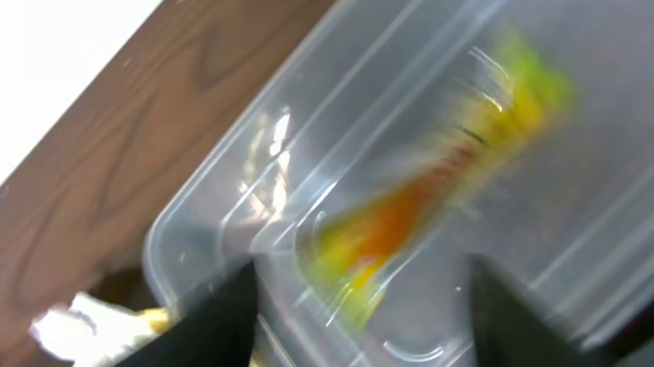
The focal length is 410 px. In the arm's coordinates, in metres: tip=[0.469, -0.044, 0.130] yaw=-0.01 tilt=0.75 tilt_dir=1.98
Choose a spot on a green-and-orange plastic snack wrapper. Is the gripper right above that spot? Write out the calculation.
Green-and-orange plastic snack wrapper: pixel (516, 101)
Going straight down, the gripper lands at: (448, 263)
Gap right in the picture ≈ 0.040 m
Gap up in the picture ≈ 0.084 m
Picture right, in the arm's axes = (cos(yaw), sin(yaw)) = (cos(-0.01), sin(-0.01)) = (1.000, -0.010)
Picture up, in the arm's axes = (-sin(yaw), cos(yaw)) = (0.010, 1.000)
Move = gap right × picture right + gap up × picture up = 0.040 × (1.000, -0.010) + 0.084 × (0.010, 1.000) = (0.041, 0.084) m
Target = tip + move = (0.469, -0.044) + (0.041, 0.084) = (0.510, 0.040) m
Length of the move = √(0.041² + 0.084²) = 0.093 m
Lined up (within 0.02 m)? 0.093 ≥ 0.02, so no
